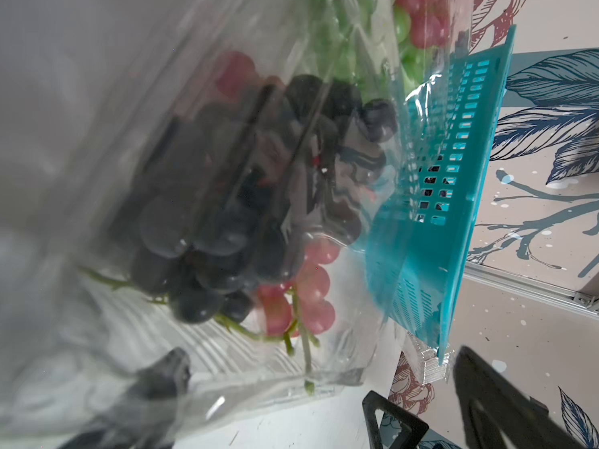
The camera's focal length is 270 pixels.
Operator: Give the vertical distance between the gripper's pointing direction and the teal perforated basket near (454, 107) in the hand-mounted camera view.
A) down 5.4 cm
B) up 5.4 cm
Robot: B
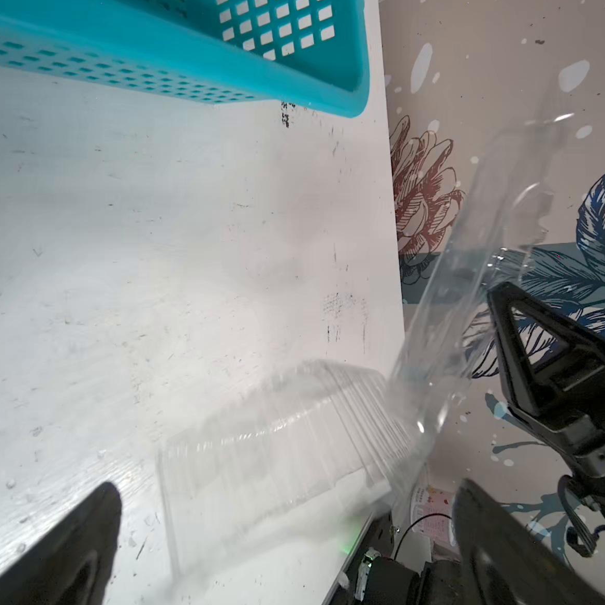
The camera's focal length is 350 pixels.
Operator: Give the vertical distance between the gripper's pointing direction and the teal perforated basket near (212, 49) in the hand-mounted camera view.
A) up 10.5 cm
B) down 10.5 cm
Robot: A
